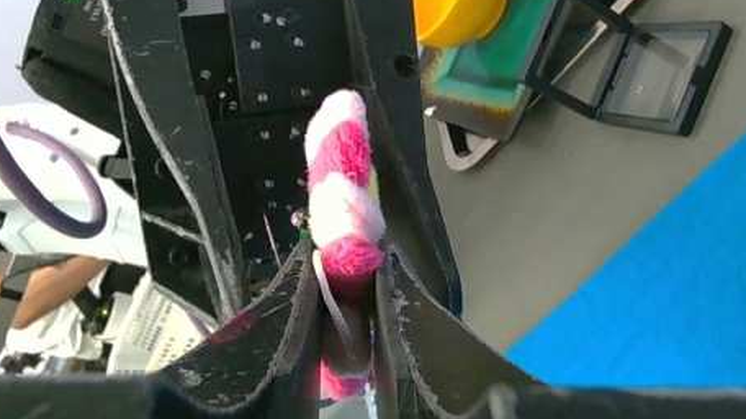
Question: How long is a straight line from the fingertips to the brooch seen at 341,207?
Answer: It measures 3.0 cm.

